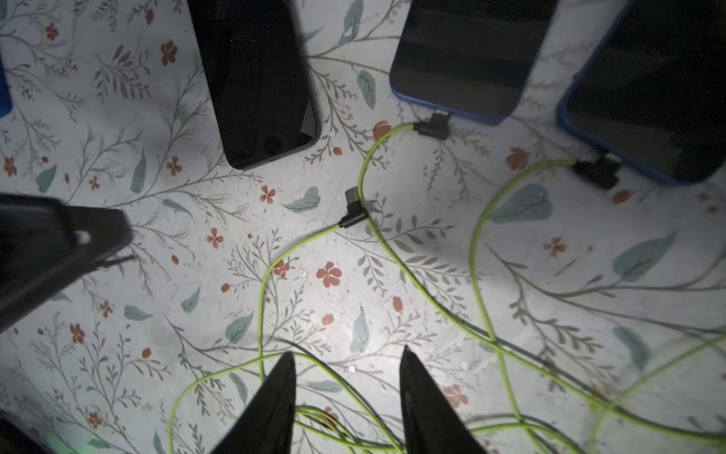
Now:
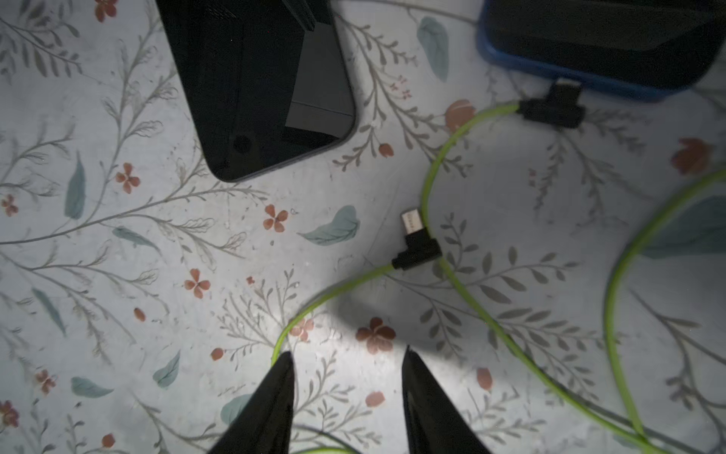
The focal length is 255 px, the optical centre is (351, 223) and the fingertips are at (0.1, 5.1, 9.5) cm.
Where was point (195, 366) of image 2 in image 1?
[210, 297]
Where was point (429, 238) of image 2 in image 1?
[361, 207]
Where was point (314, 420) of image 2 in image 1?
[288, 334]
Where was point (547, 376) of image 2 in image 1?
[437, 302]
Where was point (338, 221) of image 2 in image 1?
[307, 197]
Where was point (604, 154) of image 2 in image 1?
[467, 156]
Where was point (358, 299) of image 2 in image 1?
[318, 249]
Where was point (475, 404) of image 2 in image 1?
[392, 322]
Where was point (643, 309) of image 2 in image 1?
[493, 257]
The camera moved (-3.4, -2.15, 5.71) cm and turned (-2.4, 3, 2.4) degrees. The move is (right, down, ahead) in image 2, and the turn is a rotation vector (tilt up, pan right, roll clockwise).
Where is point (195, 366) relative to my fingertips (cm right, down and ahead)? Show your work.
Match in image 1: (210, 297)
Lens distortion: small
Corrected for the turn = (210, 297) rotated by (2.4, -3, -2.4) degrees = (197, 294)
Disparity in y = 294 - 366 = -72 px
Pixels from centre = 294 - 223 = 71 px
Depth = (focal length × move down - pixels from centre × move ahead) / disparity = (255 × (-2.15) - 71 × 5.71) / (-72) = (-548.25 - 405.41) / (-72) = -953.66 / (-72) = 13.2 cm
Right of the camera ≈ -8.1 cm
Down from the camera ≈ 7.0 cm
From the fingertips = (right, down, depth) - fingertips = (-8.1, 7.0, 13.2) - (0.1, 5.1, 9.5) = (-8.2, 1.9, 3.7) cm
Would the fingertips close on that exact spot? no
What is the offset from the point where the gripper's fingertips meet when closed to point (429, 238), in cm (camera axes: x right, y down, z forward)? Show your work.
Match in image 1: (361, 207)
Lens distortion: small
Corrected for the turn = (361, 207) rotated by (2.4, -3, -2.4) degrees = (347, 196)
Disparity in x = 347 - 429 = -82 px
Pixels from centre = 347 - 351 = -4 px
Depth = (focal length × move right - pixels from centre × move ahead) / disparity = (255 × (-3.4) - (-4) × 5.71) / (-82) = (-867 - (-22.84)) / (-82) = -844.16 / (-82) = 10.3 cm
Right of the camera = (x - centre x) × depth / focal length = (429 - 351) × 10.3 / 255 = 3.2 cm
Down from the camera = (y - centre y) × depth / focal length = (238 - 223) × 10.3 / 255 = 0.6 cm
From the fingertips = (right, down, depth) - fingertips = (3.2, 0.6, 10.3) - (0.1, 5.1, 9.5) = (3.1, -4.5, 0.8) cm
Would the fingertips close on that exact spot? no
